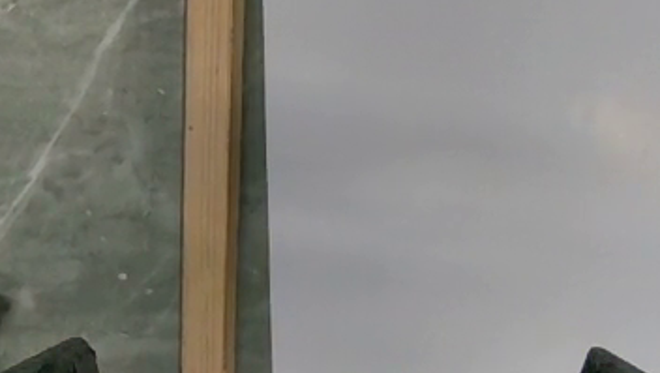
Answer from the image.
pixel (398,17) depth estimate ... 31.1 centimeters
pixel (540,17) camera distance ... 32.1 centimeters
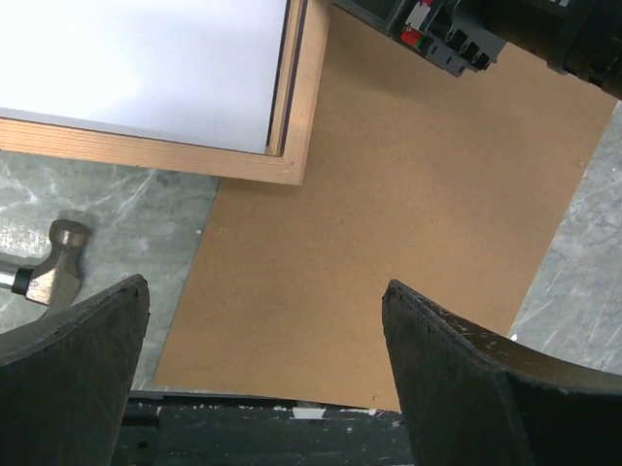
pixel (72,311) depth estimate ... 10.3 centimeters
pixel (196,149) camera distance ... 22.9 centimeters
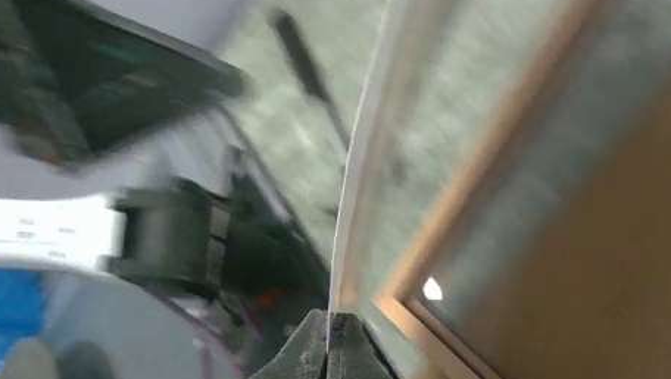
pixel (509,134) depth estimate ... 44.6 centimeters
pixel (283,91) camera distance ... 63.5 centimeters
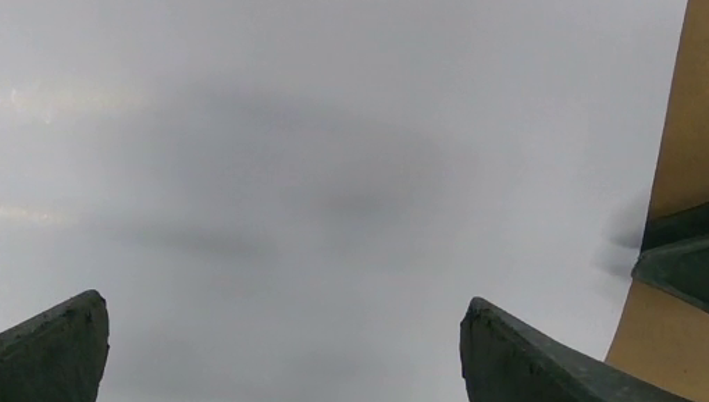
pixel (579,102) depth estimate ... 31.2 centimeters
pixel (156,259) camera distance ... 26.5 centimeters
